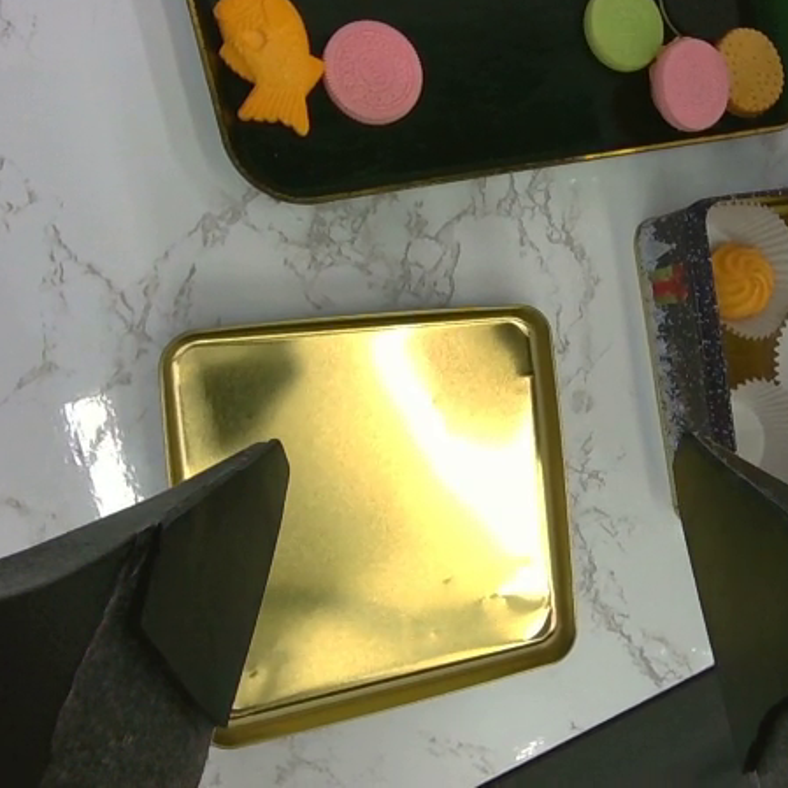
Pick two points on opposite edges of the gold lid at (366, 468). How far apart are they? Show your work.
Actual size ≈ 17.6 cm
Opposite edges: (351, 317), (391, 708)
Apparent size = √((391 − 351)² + (708 − 317)²) = 393 px
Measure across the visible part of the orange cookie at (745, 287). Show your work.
Actual size ≈ 3.9 cm
Opposite edges: (740, 244), (749, 317)
Apparent size = √((749 − 740)² + (317 − 244)²) = 74 px
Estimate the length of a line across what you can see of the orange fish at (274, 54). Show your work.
Actual size ≈ 3.3 cm
Opposite edges: (231, 68), (308, 45)
Apparent size = √((308 − 231)² + (68 − 45)²) = 80 px
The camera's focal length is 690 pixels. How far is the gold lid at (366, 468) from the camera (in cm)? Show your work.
Depth = focal length × actual size ÷ apparent size = 690 × 17.6 ÷ 393 = 30.9 cm
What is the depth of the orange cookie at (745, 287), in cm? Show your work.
Depth = focal length × actual size ÷ apparent size = 690 × 3.9 ÷ 74 = 36.4 cm
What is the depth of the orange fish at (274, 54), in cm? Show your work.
Depth = focal length × actual size ÷ apparent size = 690 × 3.3 ÷ 80 = 28.5 cm
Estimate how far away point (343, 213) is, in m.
0.310
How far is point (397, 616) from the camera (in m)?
0.318
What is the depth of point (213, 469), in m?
0.123
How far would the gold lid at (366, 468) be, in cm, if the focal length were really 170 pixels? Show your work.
Depth = focal length × actual size ÷ apparent size = 170 × 17.6 ÷ 393 = 7.6 cm
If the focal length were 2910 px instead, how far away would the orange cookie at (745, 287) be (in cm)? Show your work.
Depth = focal length × actual size ÷ apparent size = 2910 × 3.9 ÷ 74 = 153.4 cm
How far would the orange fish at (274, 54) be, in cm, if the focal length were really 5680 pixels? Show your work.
Depth = focal length × actual size ÷ apparent size = 5680 × 3.3 ÷ 80 = 234.3 cm
